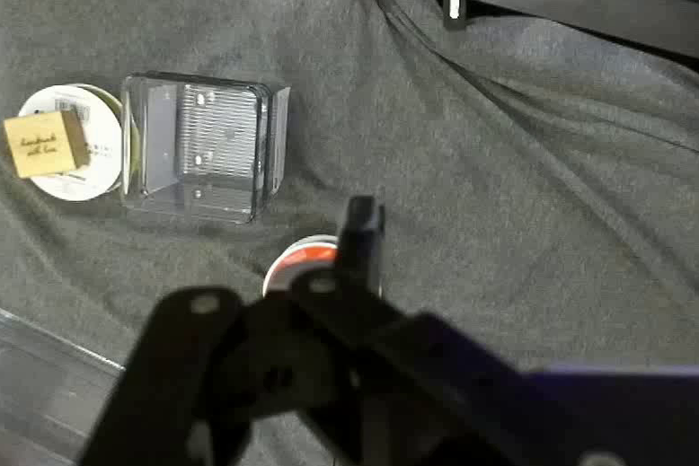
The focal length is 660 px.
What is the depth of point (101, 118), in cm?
55.7
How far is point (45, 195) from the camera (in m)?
0.594
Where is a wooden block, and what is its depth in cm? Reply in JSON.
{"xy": [43, 145], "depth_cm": 54.1}
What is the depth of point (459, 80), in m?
0.537
